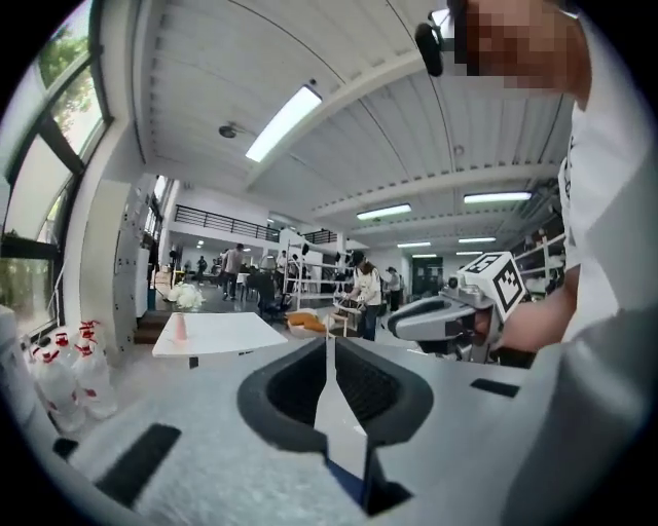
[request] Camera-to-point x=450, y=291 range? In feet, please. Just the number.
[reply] 0.7
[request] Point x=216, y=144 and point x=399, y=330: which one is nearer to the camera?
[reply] point x=399, y=330
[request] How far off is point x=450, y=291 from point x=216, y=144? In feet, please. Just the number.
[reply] 9.6
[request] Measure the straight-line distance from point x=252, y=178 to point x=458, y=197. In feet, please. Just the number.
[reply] 13.1
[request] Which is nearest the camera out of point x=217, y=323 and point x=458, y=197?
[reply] point x=217, y=323
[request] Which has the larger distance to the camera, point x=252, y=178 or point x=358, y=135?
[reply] point x=252, y=178
